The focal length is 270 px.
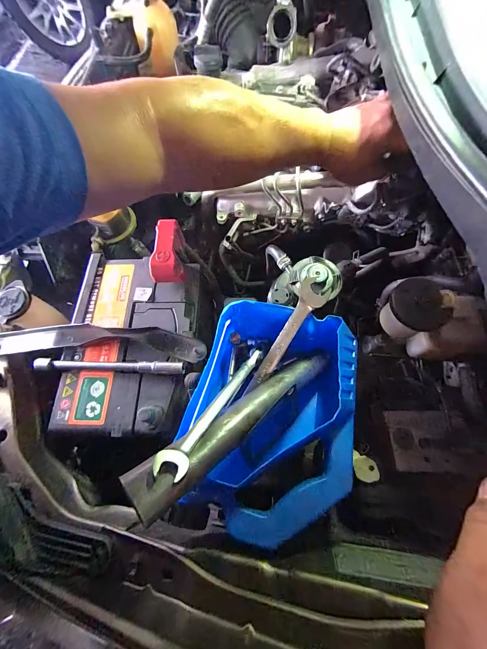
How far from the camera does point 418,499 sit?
272 millimetres

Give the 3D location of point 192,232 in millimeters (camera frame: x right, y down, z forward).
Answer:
(-125, -225, 648)

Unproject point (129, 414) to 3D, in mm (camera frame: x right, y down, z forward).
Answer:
(-141, 111, 326)

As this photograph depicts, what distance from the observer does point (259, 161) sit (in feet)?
0.989

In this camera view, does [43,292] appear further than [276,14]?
No

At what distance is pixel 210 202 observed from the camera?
0.618 metres

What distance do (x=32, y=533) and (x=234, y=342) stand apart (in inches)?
10.99

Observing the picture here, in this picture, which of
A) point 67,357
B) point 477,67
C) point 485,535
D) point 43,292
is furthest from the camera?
point 43,292

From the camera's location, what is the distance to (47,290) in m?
0.480

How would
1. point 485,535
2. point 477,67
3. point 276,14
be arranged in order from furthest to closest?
1. point 276,14
2. point 477,67
3. point 485,535

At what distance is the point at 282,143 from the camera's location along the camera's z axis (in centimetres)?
29.8

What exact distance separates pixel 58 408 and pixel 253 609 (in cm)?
29.7

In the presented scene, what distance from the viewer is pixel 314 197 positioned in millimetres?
496

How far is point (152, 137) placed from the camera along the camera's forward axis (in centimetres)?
22.8

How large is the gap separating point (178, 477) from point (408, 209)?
0.515m

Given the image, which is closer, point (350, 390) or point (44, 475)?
point (350, 390)

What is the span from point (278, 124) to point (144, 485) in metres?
0.361

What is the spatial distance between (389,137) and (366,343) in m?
0.259

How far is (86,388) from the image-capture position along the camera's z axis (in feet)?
1.116

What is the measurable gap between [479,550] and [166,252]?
377 millimetres

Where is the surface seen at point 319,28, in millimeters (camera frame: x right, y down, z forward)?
(173, -670, 600)

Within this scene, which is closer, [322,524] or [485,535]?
[485,535]

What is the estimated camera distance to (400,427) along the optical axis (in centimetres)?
30.1
